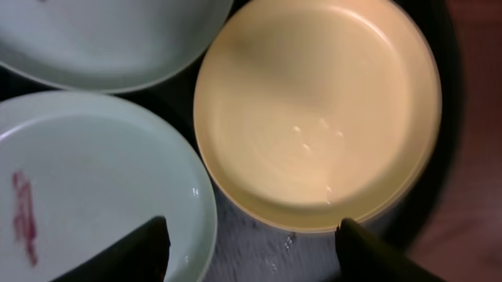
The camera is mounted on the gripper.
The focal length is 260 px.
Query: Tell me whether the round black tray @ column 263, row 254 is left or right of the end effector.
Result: Right
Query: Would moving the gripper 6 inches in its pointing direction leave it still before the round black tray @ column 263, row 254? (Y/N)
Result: N
